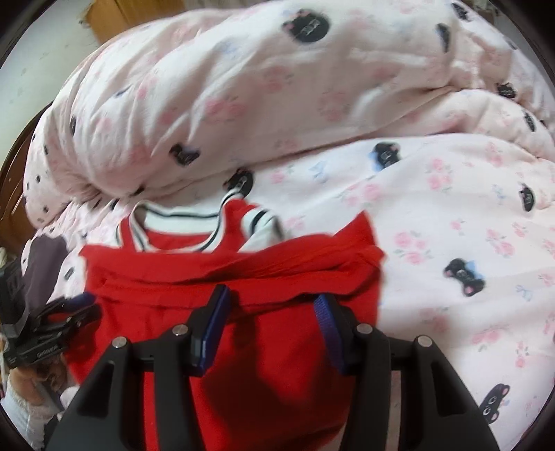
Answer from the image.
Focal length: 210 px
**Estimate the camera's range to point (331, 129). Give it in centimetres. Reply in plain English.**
14.9 cm from the camera.

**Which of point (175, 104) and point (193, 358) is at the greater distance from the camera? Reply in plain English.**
Point (175, 104) lies farther out.

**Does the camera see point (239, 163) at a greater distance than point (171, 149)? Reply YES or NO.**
YES

